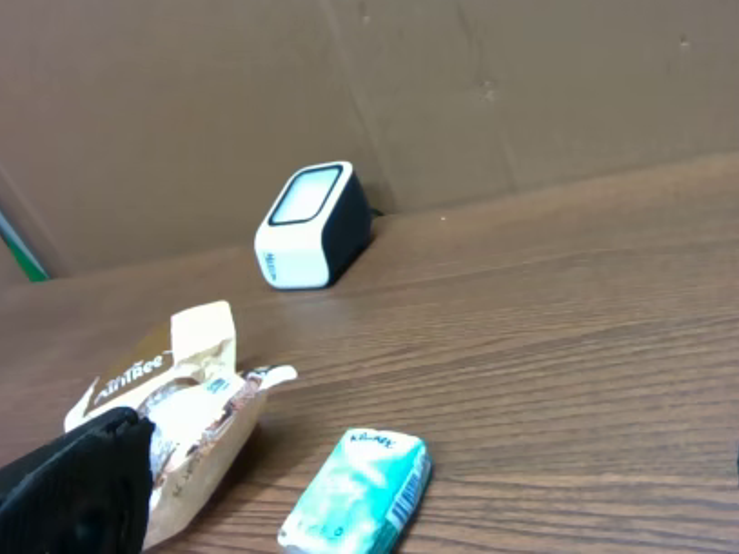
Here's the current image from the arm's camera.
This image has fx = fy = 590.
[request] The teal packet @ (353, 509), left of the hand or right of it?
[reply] Left, I think.
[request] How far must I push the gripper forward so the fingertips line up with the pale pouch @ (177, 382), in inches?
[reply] 9.6 in.
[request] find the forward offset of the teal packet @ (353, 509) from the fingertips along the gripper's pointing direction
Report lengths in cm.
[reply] About 13.6 cm along the axis.
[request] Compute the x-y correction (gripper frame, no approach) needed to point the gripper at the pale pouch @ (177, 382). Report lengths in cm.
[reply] Move the gripper 19.4 cm to the left and 19.2 cm down.
